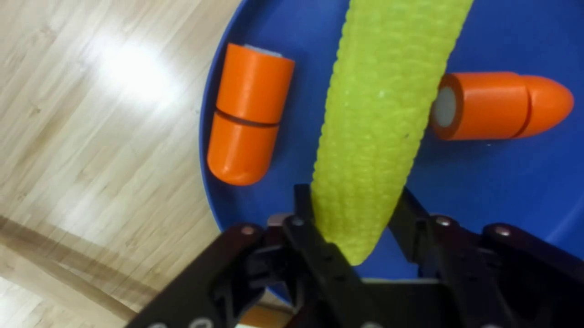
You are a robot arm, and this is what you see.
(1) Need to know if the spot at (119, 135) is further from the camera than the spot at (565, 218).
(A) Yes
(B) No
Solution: B
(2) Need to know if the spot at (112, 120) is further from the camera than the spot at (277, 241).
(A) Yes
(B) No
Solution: A
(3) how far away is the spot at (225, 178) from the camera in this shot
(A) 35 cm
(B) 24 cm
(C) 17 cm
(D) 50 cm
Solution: C
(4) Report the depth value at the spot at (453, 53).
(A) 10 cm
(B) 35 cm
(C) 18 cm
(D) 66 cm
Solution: C
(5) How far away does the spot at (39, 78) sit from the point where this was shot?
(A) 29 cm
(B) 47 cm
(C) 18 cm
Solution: C
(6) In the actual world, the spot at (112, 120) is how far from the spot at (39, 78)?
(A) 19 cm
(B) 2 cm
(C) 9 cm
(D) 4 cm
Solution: D
